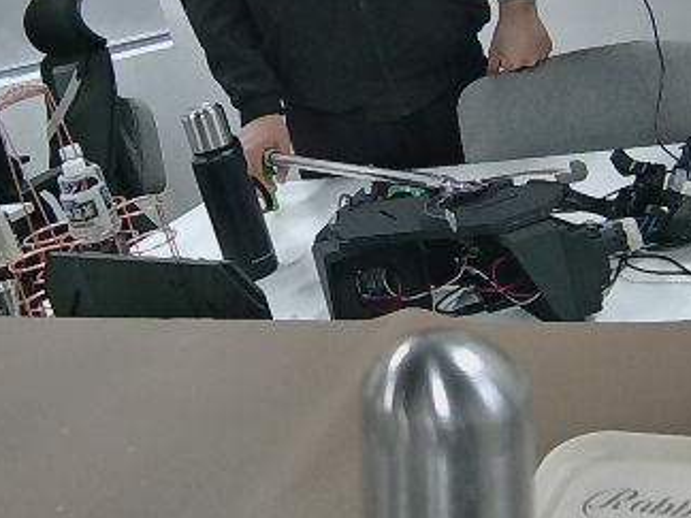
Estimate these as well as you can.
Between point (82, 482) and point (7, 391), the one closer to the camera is point (82, 482).
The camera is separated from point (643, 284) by 98.7 cm.
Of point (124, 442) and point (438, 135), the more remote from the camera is point (438, 135).
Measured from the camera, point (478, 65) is 155.5 cm away.
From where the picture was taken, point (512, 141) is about 146.4 cm away.
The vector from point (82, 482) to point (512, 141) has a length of 91.3 cm.
